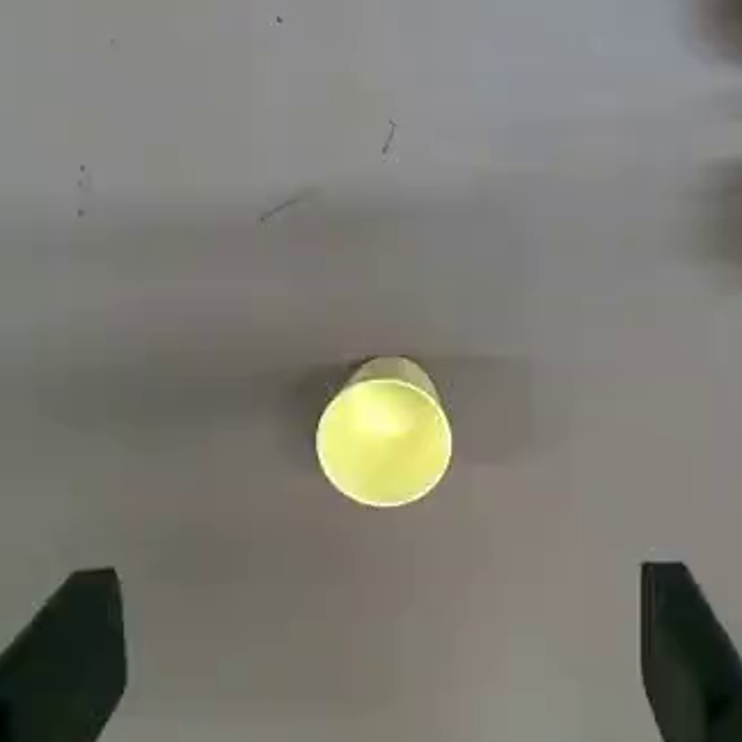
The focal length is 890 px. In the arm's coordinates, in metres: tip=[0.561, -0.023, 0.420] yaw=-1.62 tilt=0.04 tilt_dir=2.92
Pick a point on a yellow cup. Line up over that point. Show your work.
Yellow cup: pixel (385, 433)
Going straight down, the gripper lands at: (431, 242)
Error right in the picture ≈ -0.027 m
Error up in the picture ≈ -0.103 m
Picture right, in the arm's axes = (cos(yaw), sin(yaw)) = (cos(-1.62), sin(-1.62)) = (-0.049, -0.999)
Picture up, in the arm's axes = (-sin(yaw), cos(yaw)) = (0.999, -0.049)
Move = error right * picture right + error up * picture up = -0.027 * (-0.049, -0.999) + (-0.103) * (0.999, -0.049) = (-0.102, 0.032) m
New position = tip + move = (0.561, -0.023) + (-0.102, 0.032) = (0.459, 0.009) m
Length of the move = sqrt((-0.102)^2 + 0.032^2) = 0.107 m
Already lined up (within 0.02 m)? 0.107 >= 0.02, so no
